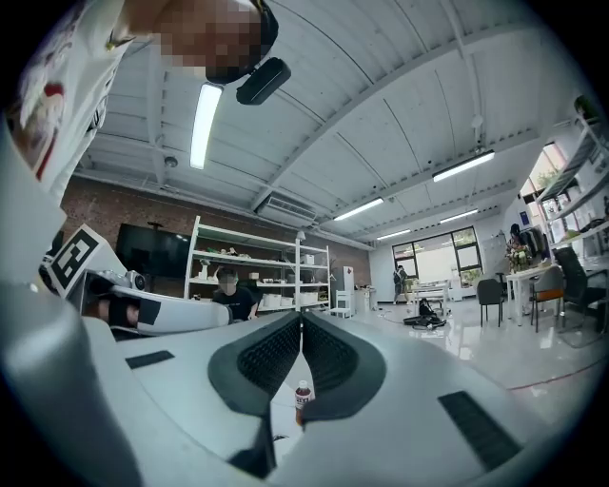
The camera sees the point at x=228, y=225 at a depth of 2.9 meters.
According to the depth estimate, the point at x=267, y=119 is 1.5 meters from the camera.
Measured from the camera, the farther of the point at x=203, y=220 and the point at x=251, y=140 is the point at x=203, y=220.
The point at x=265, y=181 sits 2.6 meters from the camera.
